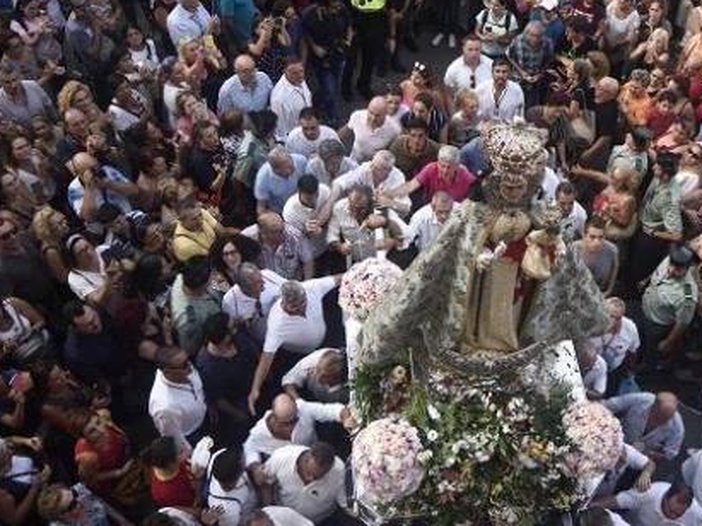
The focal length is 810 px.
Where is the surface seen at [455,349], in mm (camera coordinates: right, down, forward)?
(739, 591, 5585)

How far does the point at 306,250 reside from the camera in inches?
323

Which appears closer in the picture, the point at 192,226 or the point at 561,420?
the point at 561,420

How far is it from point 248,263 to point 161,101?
3.04 metres

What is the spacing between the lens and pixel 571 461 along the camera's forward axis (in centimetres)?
562

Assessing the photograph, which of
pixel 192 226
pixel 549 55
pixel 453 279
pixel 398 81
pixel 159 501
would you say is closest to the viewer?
pixel 453 279

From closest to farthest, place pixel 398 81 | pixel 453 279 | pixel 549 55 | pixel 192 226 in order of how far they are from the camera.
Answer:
pixel 453 279
pixel 192 226
pixel 549 55
pixel 398 81

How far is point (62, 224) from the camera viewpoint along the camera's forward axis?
7.80 metres

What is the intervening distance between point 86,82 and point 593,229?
20.4 ft

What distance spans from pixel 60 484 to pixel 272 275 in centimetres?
232

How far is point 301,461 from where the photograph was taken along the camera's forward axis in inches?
236

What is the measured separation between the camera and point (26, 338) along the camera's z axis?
752 centimetres

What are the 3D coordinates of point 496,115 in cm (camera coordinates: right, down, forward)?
(172, -174, 926)

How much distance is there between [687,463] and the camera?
21.2 ft

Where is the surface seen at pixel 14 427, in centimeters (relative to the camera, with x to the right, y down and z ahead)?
(-262, 130, 721)

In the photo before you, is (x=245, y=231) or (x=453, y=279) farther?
(x=245, y=231)

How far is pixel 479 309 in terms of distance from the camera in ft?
17.7

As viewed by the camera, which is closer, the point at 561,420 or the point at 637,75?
the point at 561,420

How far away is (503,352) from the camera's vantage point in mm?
5466

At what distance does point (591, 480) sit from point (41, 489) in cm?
404

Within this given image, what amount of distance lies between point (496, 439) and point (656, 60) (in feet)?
20.3

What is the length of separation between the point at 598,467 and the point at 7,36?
754cm

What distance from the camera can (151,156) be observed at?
28.6ft
